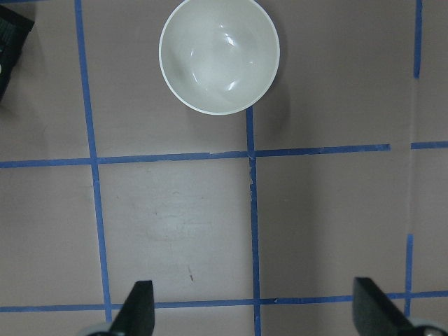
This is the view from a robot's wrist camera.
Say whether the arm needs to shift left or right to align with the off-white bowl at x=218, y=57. For the off-white bowl at x=218, y=57, it's left.
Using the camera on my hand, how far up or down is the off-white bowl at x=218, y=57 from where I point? It's 18.2 cm up.
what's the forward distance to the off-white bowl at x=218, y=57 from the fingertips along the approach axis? 32.7 cm from the fingertips.
